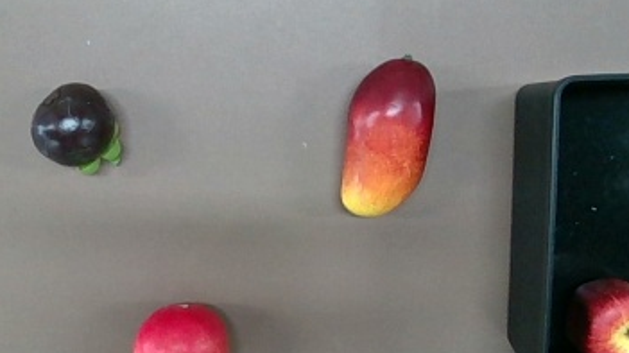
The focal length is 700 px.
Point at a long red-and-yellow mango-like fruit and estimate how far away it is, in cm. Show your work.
Pixel: (391, 104)
Opposite edges: (381, 214), (396, 59)
Span in the image = √((396 - 381)² + (214 - 59)²) = 156 px
Actual span ≈ 11.5 cm
Distance = focal length · actual span / span in the image = 700 · 11.5 / 156 = 51.6 cm
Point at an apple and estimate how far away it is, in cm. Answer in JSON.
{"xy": [619, 325], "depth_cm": 52.0}
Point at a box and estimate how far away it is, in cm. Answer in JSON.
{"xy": [626, 194], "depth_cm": 56.1}
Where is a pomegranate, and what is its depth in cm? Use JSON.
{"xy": [180, 343], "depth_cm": 52.3}
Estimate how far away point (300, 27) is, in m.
0.54
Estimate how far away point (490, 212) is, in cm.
56.6
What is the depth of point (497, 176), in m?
0.56
